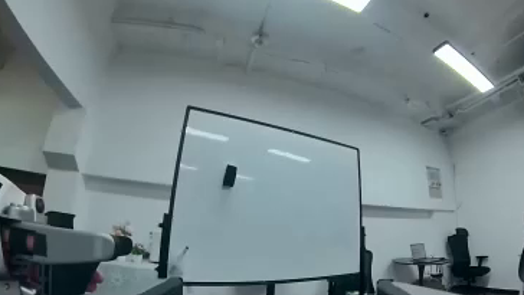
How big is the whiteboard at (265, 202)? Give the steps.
True size ≈ 94.9 cm
Edges: (263, 284), (268, 124)
Apparent size = √((268 − 263)² + (284 − 124)²) = 160 px
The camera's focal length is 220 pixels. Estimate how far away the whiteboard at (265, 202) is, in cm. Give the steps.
Depth = focal length × true size / apparent size = 220 × 94.9 / 160 = 130.5 cm
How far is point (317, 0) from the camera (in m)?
2.009
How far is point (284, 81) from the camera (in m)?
3.002
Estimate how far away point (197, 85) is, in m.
2.613
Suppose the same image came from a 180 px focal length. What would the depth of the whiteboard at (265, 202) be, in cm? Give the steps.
Depth = focal length × true size / apparent size = 180 × 94.9 / 160 = 106.8 cm
